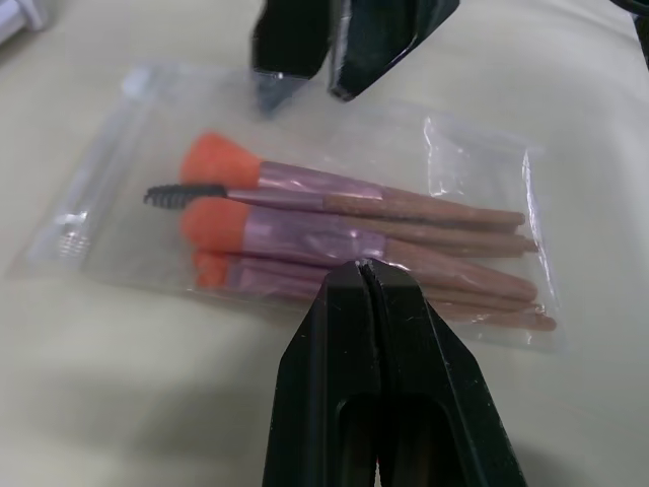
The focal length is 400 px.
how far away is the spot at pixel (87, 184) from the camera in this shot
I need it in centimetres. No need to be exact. 13 centimetres.
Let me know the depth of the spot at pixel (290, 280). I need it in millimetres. 107 millimetres.
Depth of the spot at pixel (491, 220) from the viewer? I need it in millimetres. 129 millimetres.
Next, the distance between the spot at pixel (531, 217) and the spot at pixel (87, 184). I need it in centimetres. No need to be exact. 15 centimetres.
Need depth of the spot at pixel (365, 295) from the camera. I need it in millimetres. 72 millimetres.
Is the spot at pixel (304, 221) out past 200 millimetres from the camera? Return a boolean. False
